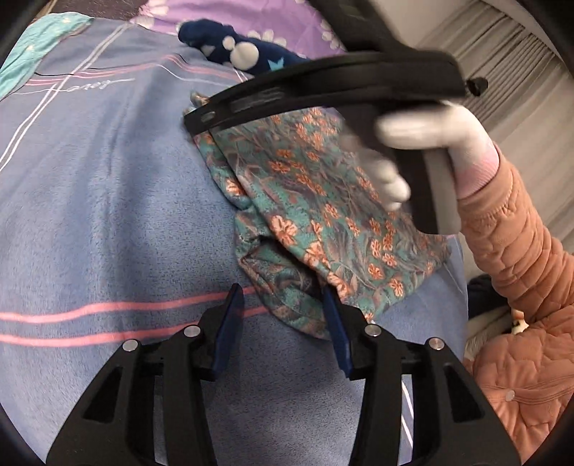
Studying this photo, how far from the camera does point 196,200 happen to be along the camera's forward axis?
130 millimetres

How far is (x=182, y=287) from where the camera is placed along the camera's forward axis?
0.103 meters

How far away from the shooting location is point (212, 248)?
4.75 inches

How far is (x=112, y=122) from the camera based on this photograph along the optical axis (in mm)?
122

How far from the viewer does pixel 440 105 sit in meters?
0.068

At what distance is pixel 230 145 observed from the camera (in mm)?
161

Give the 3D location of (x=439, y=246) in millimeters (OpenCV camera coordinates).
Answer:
(276, 22, 323)

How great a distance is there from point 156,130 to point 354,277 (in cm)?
19.5

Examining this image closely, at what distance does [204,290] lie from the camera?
10.8 cm

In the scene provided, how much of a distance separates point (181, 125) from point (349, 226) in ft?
0.561

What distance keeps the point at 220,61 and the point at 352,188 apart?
38.1 cm

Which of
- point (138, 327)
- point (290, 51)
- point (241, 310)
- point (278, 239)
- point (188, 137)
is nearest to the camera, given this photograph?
point (138, 327)

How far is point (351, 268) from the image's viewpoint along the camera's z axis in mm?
165

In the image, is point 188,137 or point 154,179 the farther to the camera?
point 188,137

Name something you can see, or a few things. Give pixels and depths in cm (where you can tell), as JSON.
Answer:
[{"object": "orange quilted sleeve", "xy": [517, 258]}, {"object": "blue blanket", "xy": [108, 201], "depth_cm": 9.6}]

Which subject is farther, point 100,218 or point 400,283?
point 400,283

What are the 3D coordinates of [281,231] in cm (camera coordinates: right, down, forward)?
(-0.2, -0.1, 13.1)

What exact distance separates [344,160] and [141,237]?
26.2 centimetres
